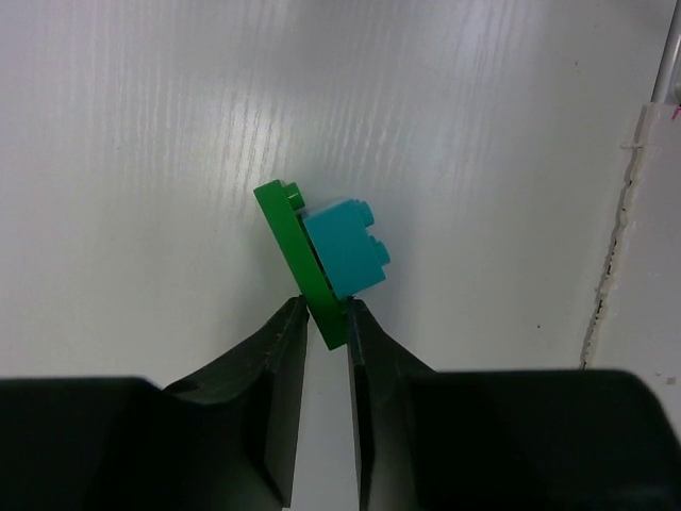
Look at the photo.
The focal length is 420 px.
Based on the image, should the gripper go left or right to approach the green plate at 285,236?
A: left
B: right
A

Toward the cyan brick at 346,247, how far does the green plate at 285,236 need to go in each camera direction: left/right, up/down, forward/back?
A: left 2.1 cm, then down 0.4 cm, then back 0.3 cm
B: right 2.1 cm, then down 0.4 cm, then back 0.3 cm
B

